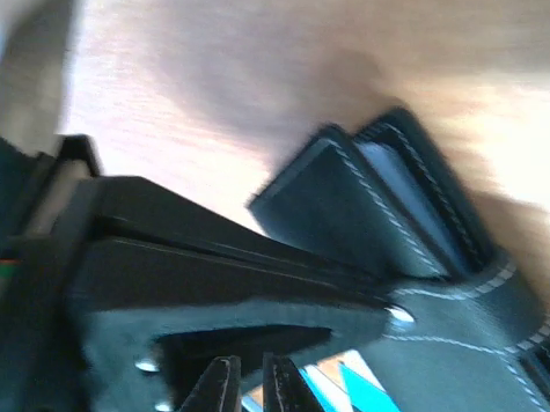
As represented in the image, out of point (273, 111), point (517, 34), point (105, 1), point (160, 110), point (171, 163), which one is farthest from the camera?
point (171, 163)

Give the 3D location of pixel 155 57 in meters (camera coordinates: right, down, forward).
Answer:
(-0.052, -0.064, 0.195)

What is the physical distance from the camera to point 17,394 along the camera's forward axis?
0.075 metres

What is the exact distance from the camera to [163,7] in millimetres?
168

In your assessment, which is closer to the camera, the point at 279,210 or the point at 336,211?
the point at 336,211

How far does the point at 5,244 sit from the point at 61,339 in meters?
0.030

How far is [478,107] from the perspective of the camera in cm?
9.7

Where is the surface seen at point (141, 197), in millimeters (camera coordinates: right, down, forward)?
(-35, -2, 119)

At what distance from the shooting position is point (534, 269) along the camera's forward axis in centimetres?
11.0

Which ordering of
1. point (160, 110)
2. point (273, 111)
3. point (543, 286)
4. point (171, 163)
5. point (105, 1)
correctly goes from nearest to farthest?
point (543, 286)
point (273, 111)
point (105, 1)
point (160, 110)
point (171, 163)

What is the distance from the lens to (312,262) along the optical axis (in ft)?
0.402

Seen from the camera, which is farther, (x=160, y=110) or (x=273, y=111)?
(x=160, y=110)

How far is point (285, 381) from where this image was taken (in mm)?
79

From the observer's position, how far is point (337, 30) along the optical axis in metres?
0.114

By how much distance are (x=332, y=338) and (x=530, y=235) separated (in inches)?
2.13

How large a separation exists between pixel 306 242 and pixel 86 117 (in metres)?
0.254

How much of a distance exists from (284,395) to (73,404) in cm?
5.3

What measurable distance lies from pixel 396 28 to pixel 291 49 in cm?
3.6

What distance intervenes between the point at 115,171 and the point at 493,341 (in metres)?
0.321

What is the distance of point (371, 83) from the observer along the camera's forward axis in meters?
0.116

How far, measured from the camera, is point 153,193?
0.397ft

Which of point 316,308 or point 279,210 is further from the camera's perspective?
point 279,210

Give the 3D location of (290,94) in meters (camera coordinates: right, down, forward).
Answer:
(0.004, -0.034, 0.141)
